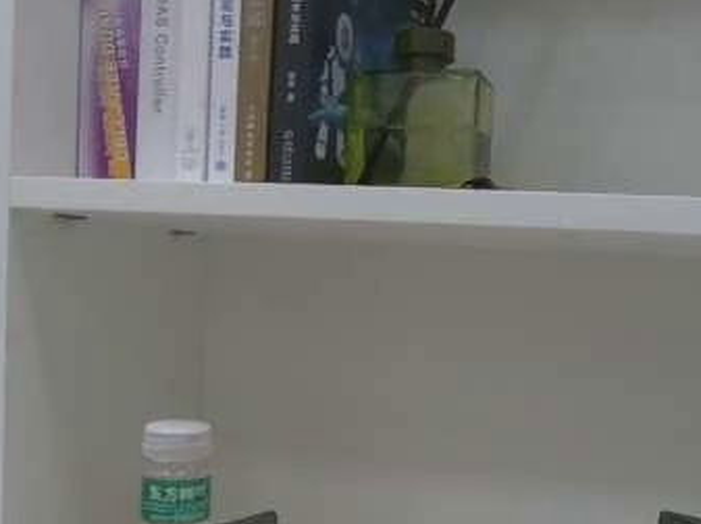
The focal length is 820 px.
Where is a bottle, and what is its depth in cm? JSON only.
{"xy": [421, 115], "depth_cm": 52.9}
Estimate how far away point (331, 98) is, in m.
0.511
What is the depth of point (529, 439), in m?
0.648
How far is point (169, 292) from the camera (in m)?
0.647
